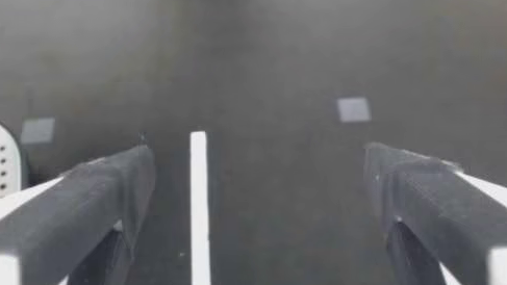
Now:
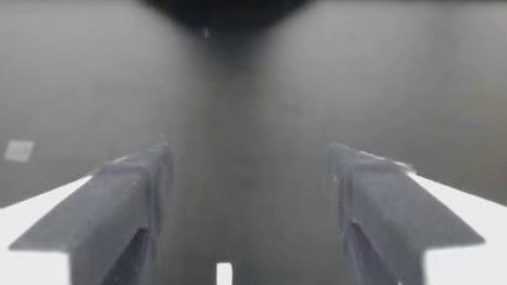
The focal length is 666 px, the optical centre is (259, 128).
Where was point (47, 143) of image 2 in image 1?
[12, 23]
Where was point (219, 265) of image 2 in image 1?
[194, 137]
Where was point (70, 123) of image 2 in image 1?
[35, 2]
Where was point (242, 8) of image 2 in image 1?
out of view
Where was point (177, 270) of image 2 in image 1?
[151, 144]
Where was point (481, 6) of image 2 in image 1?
out of view
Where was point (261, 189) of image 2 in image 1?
[238, 59]
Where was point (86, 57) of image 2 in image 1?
out of view
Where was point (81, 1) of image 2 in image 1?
out of view
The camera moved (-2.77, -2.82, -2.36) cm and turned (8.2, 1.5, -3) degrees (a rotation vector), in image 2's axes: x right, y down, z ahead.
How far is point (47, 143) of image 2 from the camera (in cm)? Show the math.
Same point in image 1: (12, 23)
Lens distortion: small
Without the rotation = (12, 23) rotated by (-8.2, -1.5, 3) degrees = (-1, 105)
Shift in x = -1 − 47 = -48 px
Pixels from centre = -1 − 259 = -260 px
Depth = (focal length × move right − pixels from centre × move ahead) / shift = (666 × (-2.77) − (-260) × (-2.36)) / (-48) = (-1844.82 − 613.6) / (-48) = -2458.42 / (-48) = 51.2 cm
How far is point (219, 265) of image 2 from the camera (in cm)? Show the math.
Same point in image 1: (194, 137)
Lens distortion: small
Without the rotation = (194, 137) rotated by (-8.2, -1.5, 3) degrees = (173, 229)
Shift in x = 173 − 219 = -46 px
Pixels from centre = 173 − 259 = -86 px
Depth = (focal length × move right − pixels from centre × move ahead) / shift = (666 × (-2.77) − (-86) × (-2.36)) / (-46) = (-1844.82 − 202.96) / (-46) = -2047.78 / (-46) = 44.5 cm
